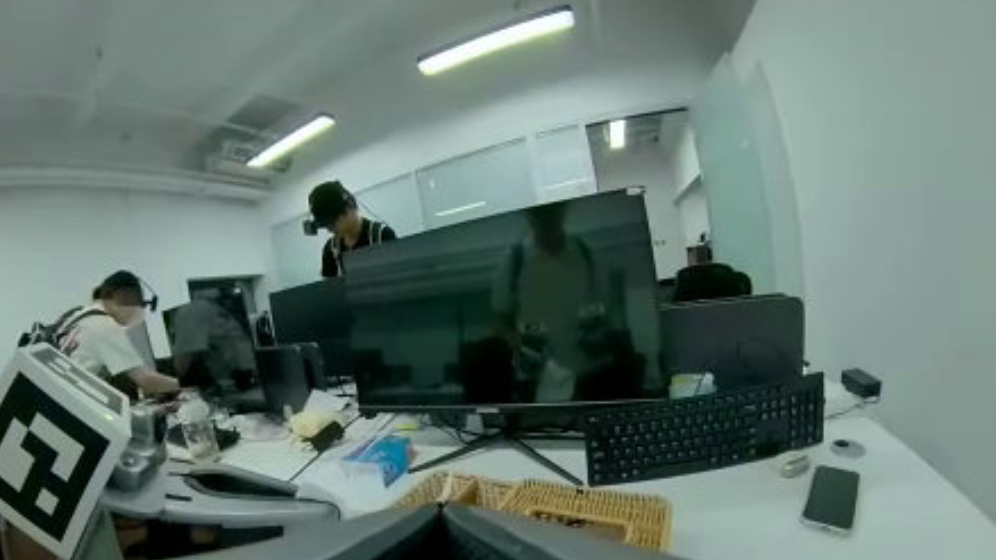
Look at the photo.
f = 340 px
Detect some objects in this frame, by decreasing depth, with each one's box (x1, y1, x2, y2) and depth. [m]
1. black office chair: [674, 263, 753, 304]; 1.396 m
2. black computer monitor: [270, 277, 352, 379]; 1.282 m
3. black computer monitor: [256, 345, 313, 417]; 1.051 m
4. black computer monitor: [163, 299, 259, 390]; 1.046 m
5. glass jar: [177, 394, 220, 463]; 0.770 m
6. black computer monitor: [345, 190, 667, 422]; 0.571 m
7. black computer monitor: [662, 295, 805, 392]; 0.502 m
8. black keyboard: [583, 374, 824, 485]; 0.486 m
9. wicker basket: [395, 472, 517, 510]; 0.468 m
10. wicker basket: [499, 481, 672, 551]; 0.290 m

